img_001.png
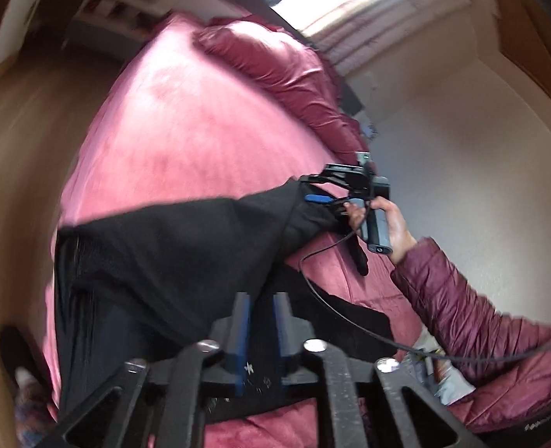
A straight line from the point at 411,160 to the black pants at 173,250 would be 2.575m long.
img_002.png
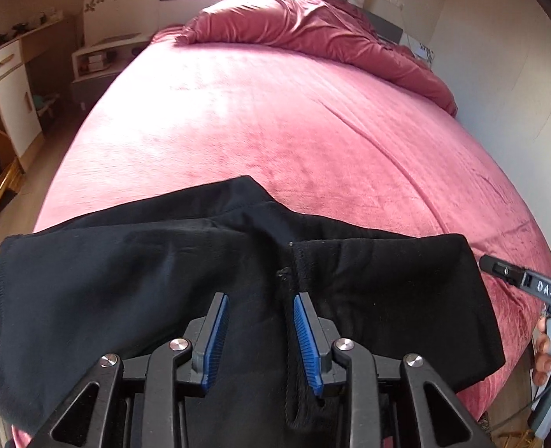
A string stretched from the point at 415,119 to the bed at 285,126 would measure 0.555m.
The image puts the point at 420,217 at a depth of 0.323m.
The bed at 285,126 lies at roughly 0.381m from the camera.
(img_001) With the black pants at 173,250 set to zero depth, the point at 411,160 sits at 1.950m.
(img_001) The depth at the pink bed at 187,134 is 0.419m.
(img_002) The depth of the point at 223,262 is 0.192m.
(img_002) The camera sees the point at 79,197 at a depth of 0.227m.
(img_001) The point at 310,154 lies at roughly 0.965m from the camera.
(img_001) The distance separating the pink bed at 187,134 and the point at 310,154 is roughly 0.642m.
